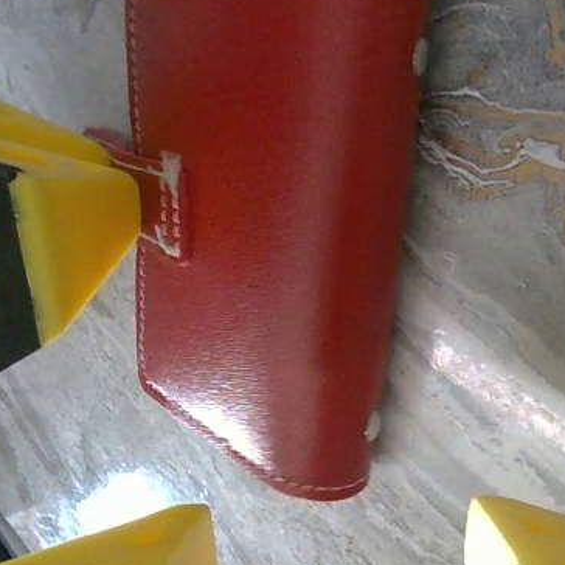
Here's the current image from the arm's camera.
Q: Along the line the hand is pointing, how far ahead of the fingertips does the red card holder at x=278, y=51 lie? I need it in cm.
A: 4.5 centimetres
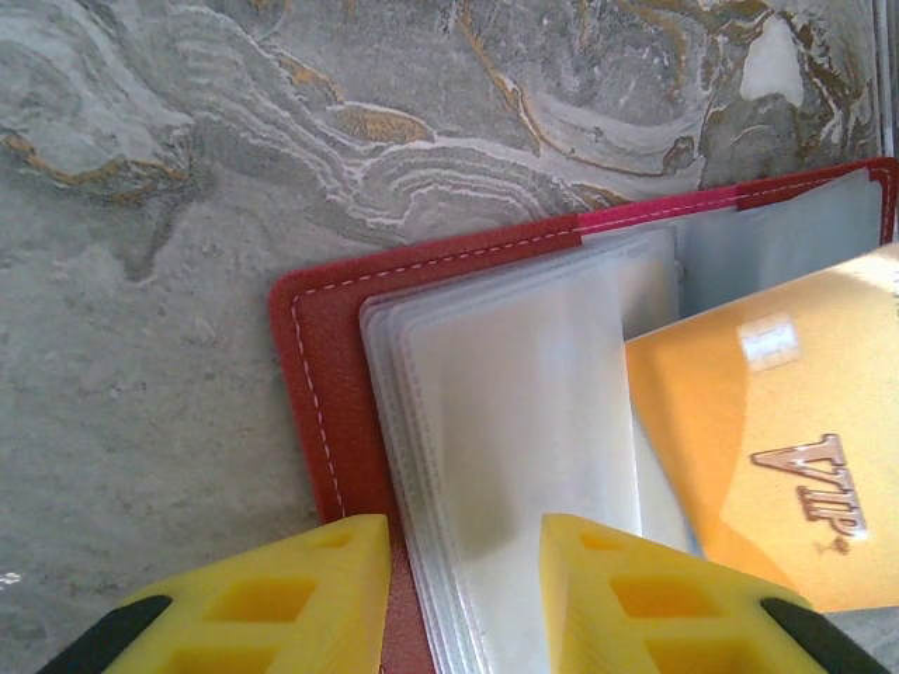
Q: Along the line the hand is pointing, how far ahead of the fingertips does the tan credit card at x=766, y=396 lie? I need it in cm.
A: 1.2 centimetres
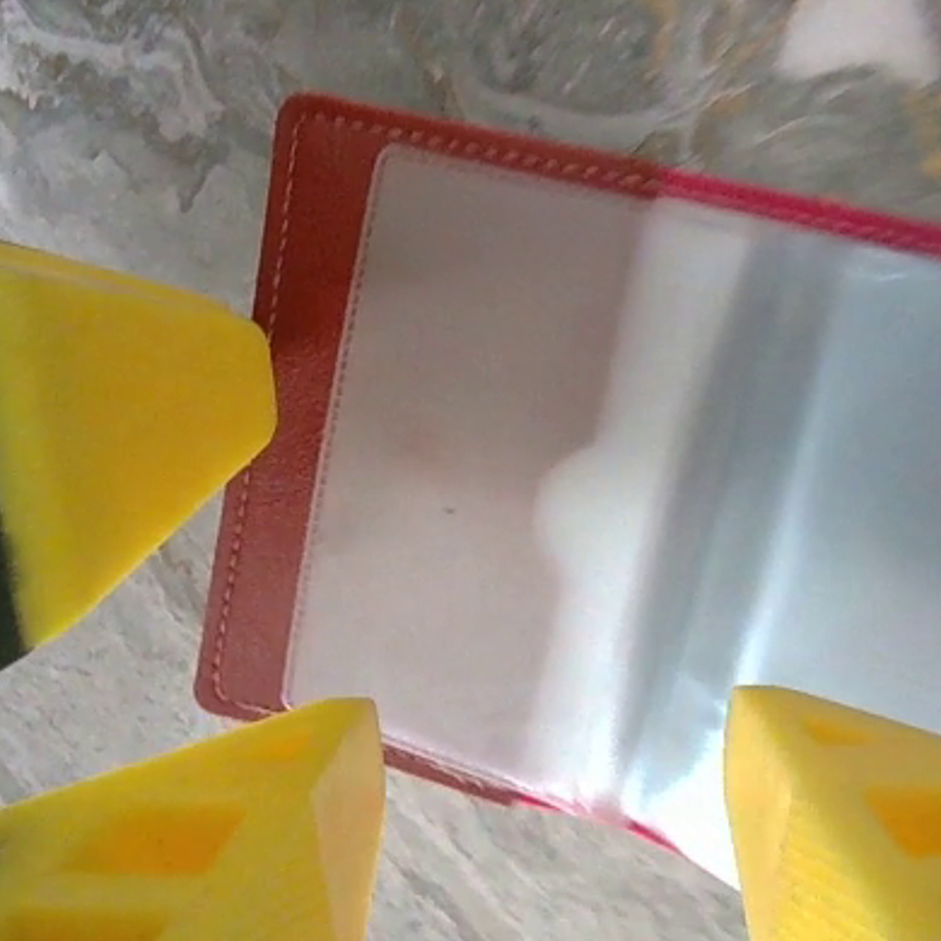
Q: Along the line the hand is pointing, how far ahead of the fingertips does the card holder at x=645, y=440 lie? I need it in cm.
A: 5.2 centimetres
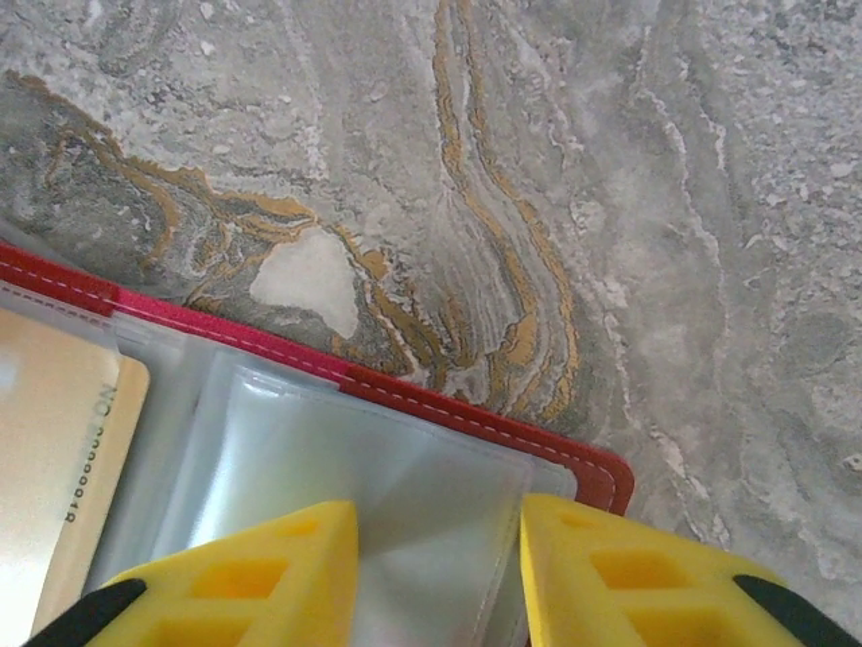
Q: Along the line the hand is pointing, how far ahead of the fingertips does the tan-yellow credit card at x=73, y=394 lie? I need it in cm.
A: 0.7 centimetres
